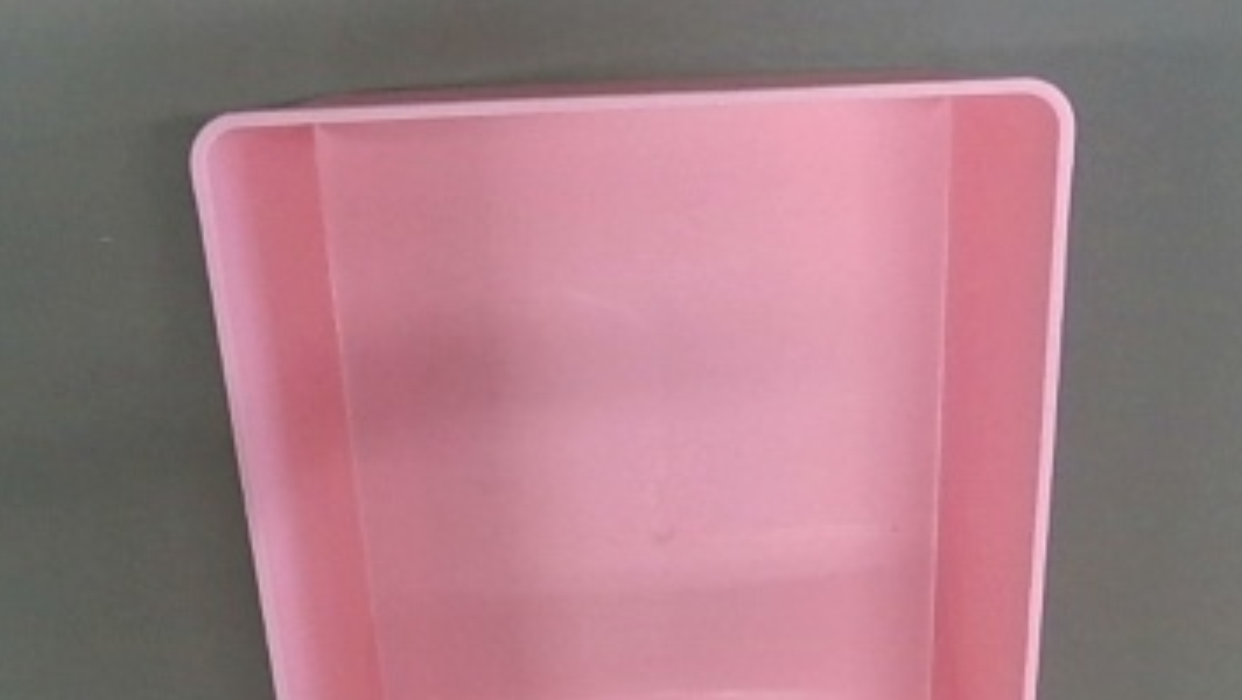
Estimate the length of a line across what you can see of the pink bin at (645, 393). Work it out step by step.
Physical size ≈ 24.3 cm
Edges: (260, 572), (1043, 531)
Size in the image = √((1043 − 260)² + (572 − 531)²) = 784 px
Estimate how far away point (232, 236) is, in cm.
39.1
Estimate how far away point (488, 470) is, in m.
0.507
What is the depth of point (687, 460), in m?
0.507
